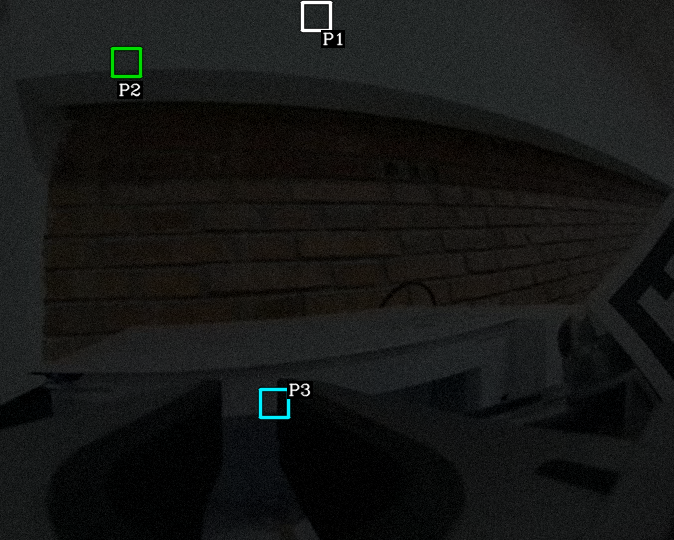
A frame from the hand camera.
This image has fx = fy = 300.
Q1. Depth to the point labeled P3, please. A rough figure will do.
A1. approx. 7 in

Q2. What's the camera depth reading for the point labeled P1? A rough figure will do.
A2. approx. 19 in

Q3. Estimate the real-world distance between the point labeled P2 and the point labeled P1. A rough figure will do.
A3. approx. 15 in

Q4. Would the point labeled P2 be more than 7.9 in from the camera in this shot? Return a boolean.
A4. true

